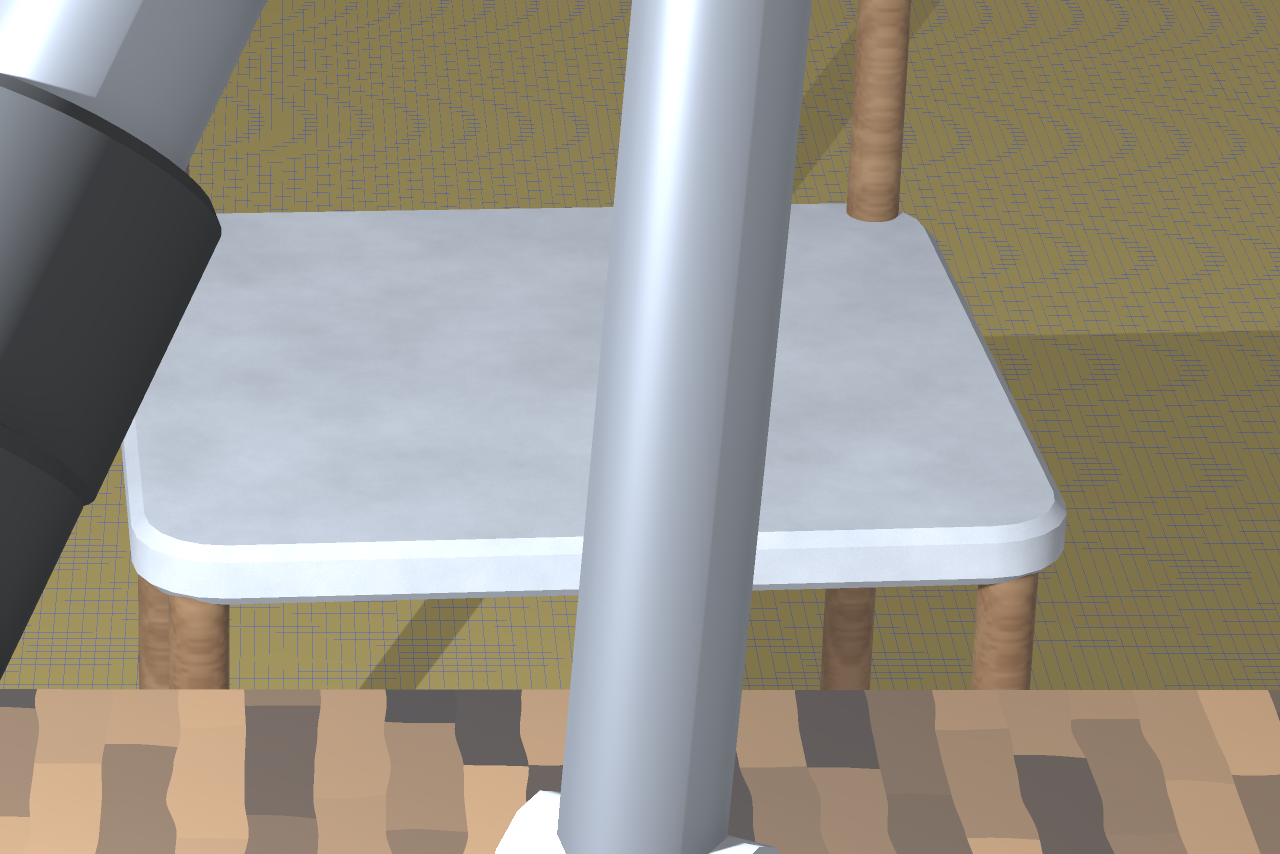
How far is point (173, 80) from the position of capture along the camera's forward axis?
33.46 inches

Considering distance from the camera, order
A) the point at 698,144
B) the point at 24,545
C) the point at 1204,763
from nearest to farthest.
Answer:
1. the point at 24,545
2. the point at 698,144
3. the point at 1204,763

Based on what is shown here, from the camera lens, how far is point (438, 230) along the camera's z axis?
8.613 feet

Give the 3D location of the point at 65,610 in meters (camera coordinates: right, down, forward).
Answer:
(-0.373, 0.119, 3.232)

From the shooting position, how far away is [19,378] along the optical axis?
82.4 centimetres

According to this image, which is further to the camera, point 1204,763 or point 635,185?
point 1204,763

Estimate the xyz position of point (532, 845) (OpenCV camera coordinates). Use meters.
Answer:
(-0.027, 0.105, 1.243)

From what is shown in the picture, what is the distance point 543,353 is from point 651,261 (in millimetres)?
1297

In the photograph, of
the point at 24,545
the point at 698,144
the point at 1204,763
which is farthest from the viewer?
the point at 1204,763

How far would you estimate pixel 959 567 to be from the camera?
2.313m

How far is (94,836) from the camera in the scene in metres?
1.675

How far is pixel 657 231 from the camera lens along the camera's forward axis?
1.182m

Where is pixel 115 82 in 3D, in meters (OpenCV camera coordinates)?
(-0.089, -0.058, 0.844)

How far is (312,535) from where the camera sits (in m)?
2.278

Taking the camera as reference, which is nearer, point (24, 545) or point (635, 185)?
point (24, 545)

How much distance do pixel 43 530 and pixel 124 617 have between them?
243.2 centimetres

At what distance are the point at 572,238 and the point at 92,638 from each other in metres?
0.697

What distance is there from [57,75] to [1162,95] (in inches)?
133.90

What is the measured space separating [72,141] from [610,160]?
10.447ft

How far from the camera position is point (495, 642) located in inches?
126.41

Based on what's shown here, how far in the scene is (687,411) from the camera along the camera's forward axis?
1.192 meters

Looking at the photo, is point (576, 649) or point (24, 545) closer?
point (24, 545)

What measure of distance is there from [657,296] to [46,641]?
2.048 m
